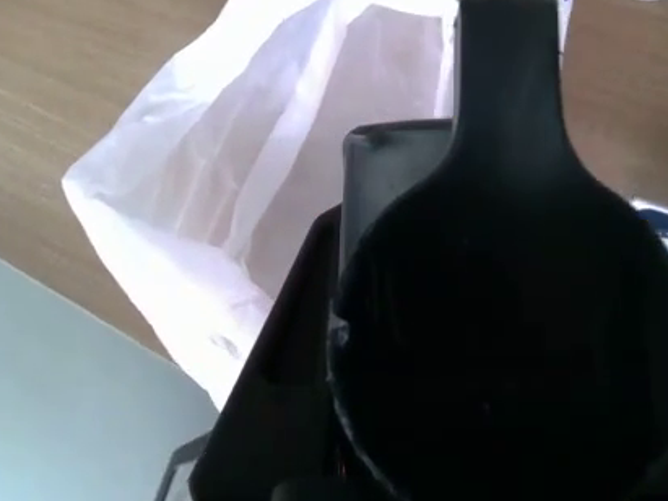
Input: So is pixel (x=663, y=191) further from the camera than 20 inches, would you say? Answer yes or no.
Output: no
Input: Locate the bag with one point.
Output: (x=275, y=202)
